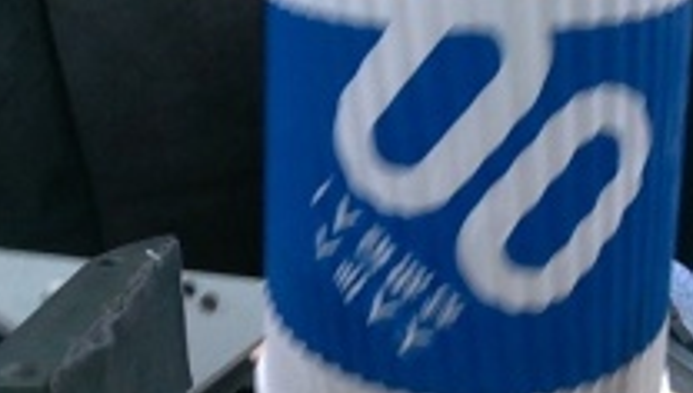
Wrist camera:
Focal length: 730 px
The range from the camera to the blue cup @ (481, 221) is 9.0 cm.
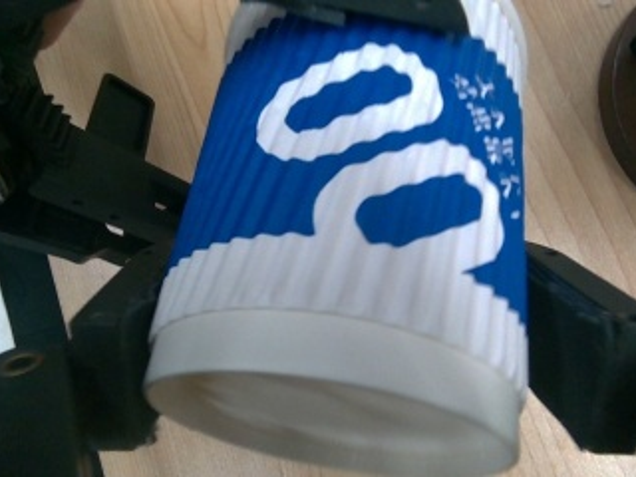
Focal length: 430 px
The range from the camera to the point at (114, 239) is 12.6 cm.
